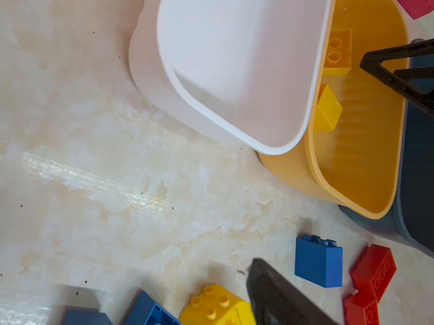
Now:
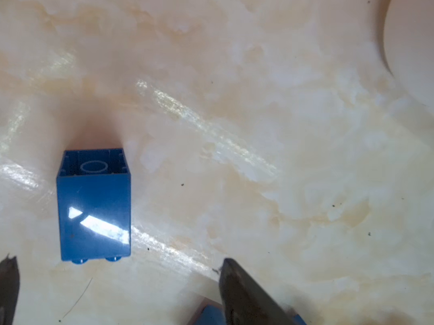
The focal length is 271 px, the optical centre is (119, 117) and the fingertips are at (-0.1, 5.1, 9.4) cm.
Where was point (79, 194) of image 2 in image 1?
out of view
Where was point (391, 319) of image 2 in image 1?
[211, 271]
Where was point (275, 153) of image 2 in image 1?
[89, 163]
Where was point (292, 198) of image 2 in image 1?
[111, 195]
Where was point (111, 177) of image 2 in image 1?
out of view
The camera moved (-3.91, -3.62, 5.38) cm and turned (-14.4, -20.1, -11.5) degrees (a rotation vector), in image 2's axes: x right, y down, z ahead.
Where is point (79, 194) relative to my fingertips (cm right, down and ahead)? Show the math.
In image 1: out of view, so can't triangulate
Estimated depth ≈ 11.6 cm
Right of the camera ≈ -1.7 cm
Down from the camera ≈ 3.1 cm
Offset = (right, down, depth) - fingertips = (-1.7, 3.1, 11.6) - (-0.1, 5.1, 9.4) = (-1.6, -2.0, 2.2) cm
Would closing now pinch that exact spot? no
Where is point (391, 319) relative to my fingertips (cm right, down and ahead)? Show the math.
In image 1: (211, 271)
Lens distortion: small
Corrected for the turn = (211, 271) rotated by (14.4, 20.1, 11.5) degrees = (286, 233)
Shift in x = 286 - 391 = -105 px
Pixels from centre = 286 - 119 = 167 px
Depth = (focal length × move right - pixels from centre × move ahead) / shift = (271 × (-3.91) - 167 × 5.38) / (-105) = (-1059.61 - 898.46) / (-105) = -1958.07 / (-105) = 18.6 cm
Right of the camera ≈ 18.8 cm
Down from the camera ≈ 13.0 cm
Offset = (right, down, depth) - fingertips = (18.8, 13.0, 18.6) - (-0.1, 5.1, 9.4) = (18.9, 7.9, 9.2) cm
Would closing now pinch that exact spot? no
